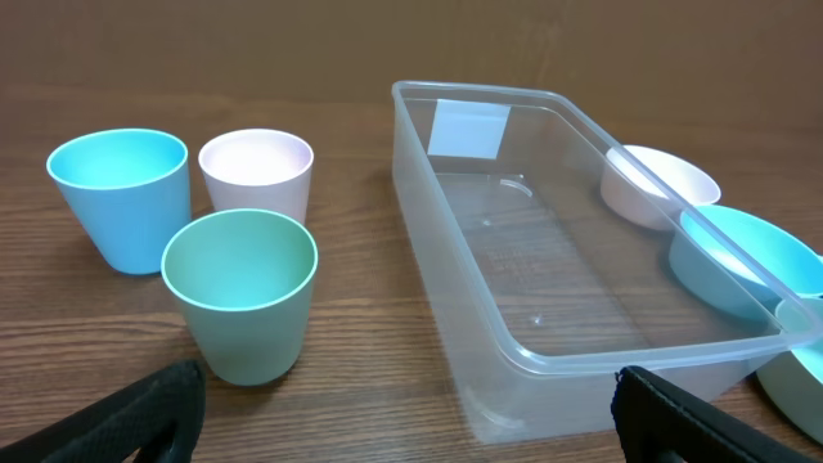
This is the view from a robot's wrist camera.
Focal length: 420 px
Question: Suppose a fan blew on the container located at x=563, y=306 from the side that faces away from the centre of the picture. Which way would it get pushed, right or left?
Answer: left

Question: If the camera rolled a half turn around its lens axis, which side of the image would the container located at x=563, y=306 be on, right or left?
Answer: left

